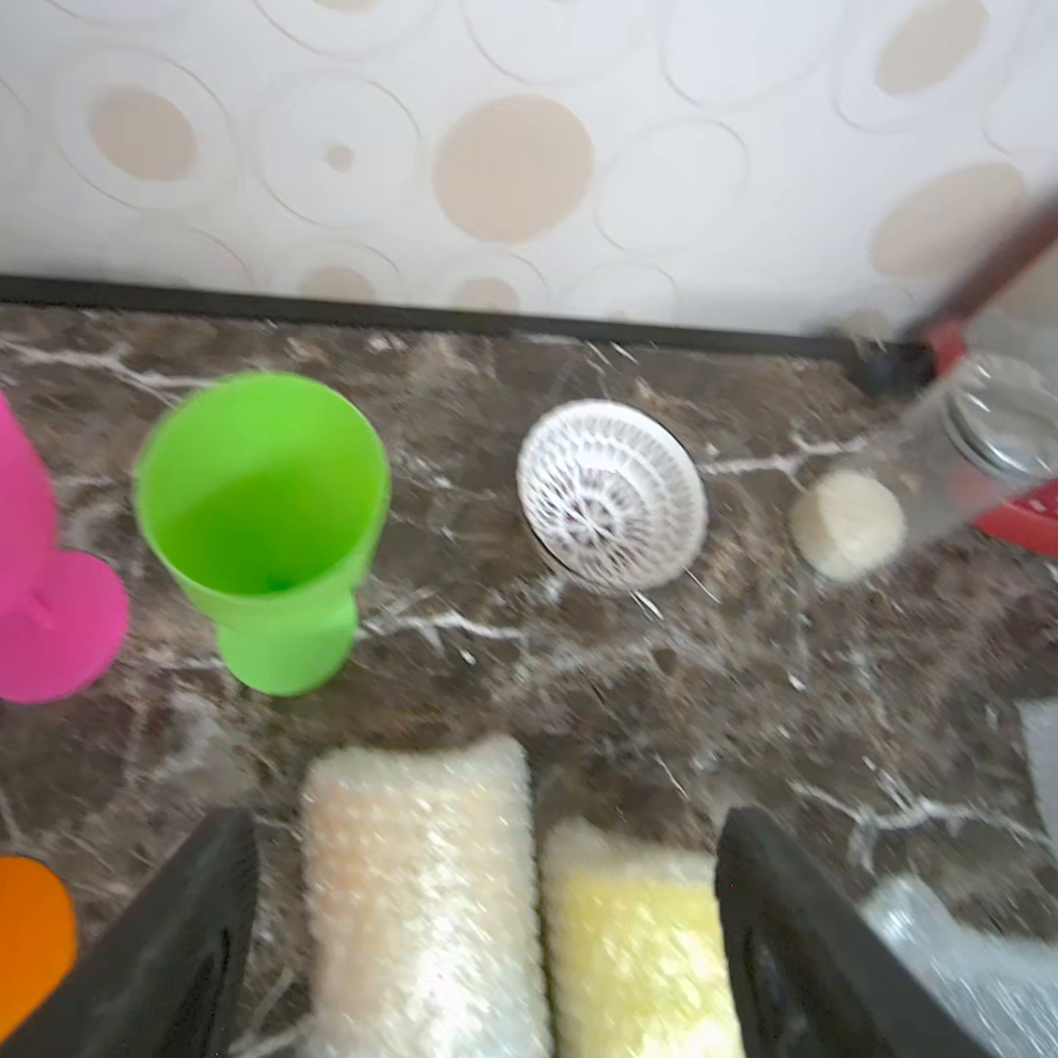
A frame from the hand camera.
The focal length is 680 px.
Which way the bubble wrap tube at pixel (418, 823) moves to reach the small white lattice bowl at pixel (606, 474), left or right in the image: right.
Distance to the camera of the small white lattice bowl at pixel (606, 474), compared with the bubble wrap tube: farther.
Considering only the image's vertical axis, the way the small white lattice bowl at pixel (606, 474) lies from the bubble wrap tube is up.
